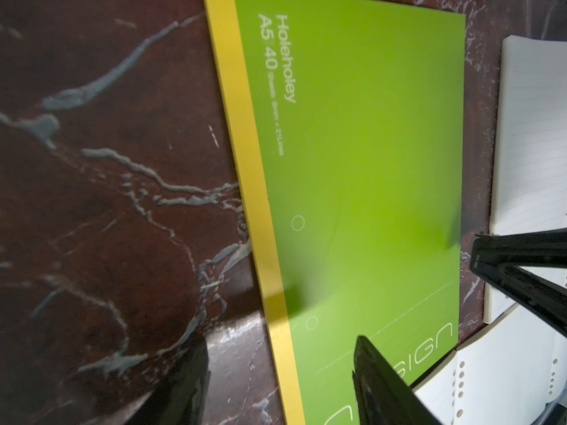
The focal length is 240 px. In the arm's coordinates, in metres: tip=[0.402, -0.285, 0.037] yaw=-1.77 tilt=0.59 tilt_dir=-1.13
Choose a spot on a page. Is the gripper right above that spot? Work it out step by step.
Page: pixel (542, 67)
Going straight down, the gripper lands at: (264, 325)
Error right in the picture ≈ 0.240 m
Error up in the picture ≈ 0.144 m
Picture right, in the arm's axes = (cos(yaw), sin(yaw)) = (cos(-1.77), sin(-1.77)) = (-0.198, -0.980)
Picture up, in the arm's axes = (-sin(yaw), cos(yaw)) = (0.980, -0.198)
Move = error right * picture right + error up * picture up = 0.240 * (-0.198, -0.980) + 0.144 * (0.980, -0.198) = (0.094, -0.264) m
New position = tip + move = (0.402, -0.285) + (0.094, -0.264) = (0.496, -0.549) m
Distance to move = sqrt(0.094^2 + (-0.264)^2) = 0.280 m
Lined up (within 0.02 m)? 0.280 >= 0.02, so no
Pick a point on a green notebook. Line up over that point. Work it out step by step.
Green notebook: pixel (341, 75)
Going straight down, the gripper lands at: (264, 325)
Error right in the picture ≈ 0.039 m
Error up in the picture ≈ 0.106 m
Picture right, in the arm's axes = (cos(yaw), sin(yaw)) = (cos(-1.77), sin(-1.77)) = (-0.198, -0.980)
Picture up, in the arm's axes = (-sin(yaw), cos(yaw)) = (0.980, -0.198)
Move = error right * picture right + error up * picture up = 0.039 * (-0.198, -0.980) + 0.106 * (0.980, -0.198) = (0.096, -0.059) m
New position = tip + move = (0.402, -0.285) + (0.096, -0.059) = (0.498, -0.344) m
Distance to move = sqrt(0.096^2 + (-0.059)^2) = 0.113 m
Already lined up (within 0.02 m)? 0.113 >= 0.02, so no
